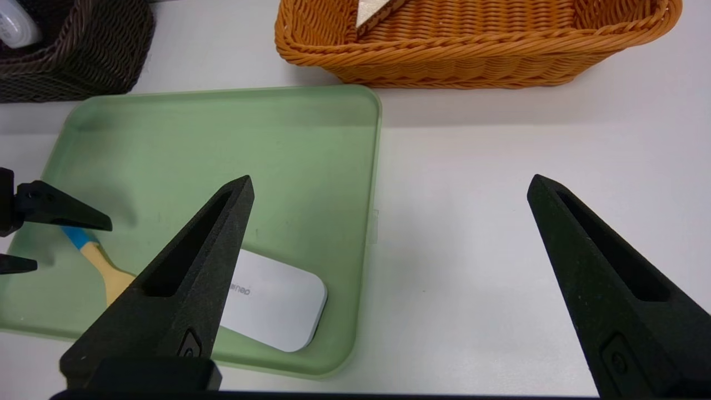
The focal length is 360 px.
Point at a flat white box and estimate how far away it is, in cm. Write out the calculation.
Position in the image: (278, 303)
Endpoints: (259, 342), (287, 265)
Span in the image = √((287 − 259)² + (342 − 265)²) = 82 px
Real span ≈ 6.0 cm
Depth = focal length × real span / span in the image = 360 × 6.0 / 82 = 26.3 cm
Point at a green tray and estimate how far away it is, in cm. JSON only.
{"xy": [222, 138], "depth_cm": 38.5}
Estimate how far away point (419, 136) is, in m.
0.342
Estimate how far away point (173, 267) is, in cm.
8.2
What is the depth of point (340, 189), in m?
0.335
